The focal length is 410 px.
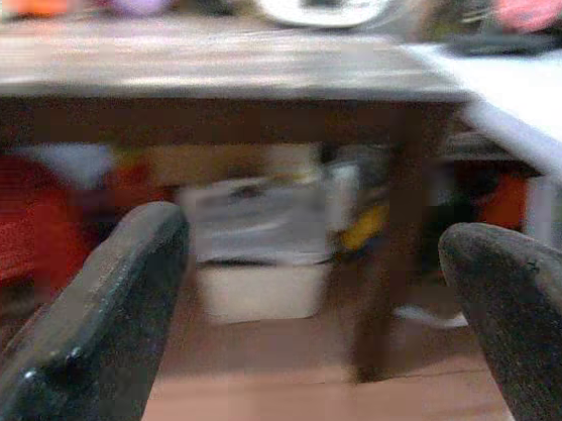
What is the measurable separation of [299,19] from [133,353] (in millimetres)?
849

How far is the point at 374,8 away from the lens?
0.82 m

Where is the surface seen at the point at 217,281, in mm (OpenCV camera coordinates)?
(-149, 166, 978)

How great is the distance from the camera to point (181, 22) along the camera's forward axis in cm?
84.9

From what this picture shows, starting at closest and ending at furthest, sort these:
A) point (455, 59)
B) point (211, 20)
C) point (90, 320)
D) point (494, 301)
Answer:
point (90, 320) → point (494, 301) → point (455, 59) → point (211, 20)

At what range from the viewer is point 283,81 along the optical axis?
52.2 cm

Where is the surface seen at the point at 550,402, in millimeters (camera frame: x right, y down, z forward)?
(45, 32, 68)

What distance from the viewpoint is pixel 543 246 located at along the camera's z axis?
7.8cm

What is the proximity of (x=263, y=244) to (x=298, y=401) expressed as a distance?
351 mm

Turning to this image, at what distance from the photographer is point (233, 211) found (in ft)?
3.37

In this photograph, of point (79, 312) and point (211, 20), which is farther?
point (211, 20)

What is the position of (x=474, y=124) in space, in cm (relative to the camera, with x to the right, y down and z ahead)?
(26.2, -11.6, 54.4)

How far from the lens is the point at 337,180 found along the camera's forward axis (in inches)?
44.24

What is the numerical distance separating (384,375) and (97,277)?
3.295 feet

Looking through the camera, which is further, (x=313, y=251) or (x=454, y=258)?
(x=313, y=251)

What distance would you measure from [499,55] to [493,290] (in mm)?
838

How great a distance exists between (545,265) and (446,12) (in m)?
1.08

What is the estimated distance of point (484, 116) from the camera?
1.709 ft

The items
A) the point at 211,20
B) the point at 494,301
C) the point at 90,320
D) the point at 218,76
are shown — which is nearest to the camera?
the point at 90,320

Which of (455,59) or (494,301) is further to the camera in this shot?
(455,59)

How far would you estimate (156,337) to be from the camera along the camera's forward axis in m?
0.08

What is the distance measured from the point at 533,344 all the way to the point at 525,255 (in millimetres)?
16

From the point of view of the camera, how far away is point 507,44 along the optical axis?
0.75 meters
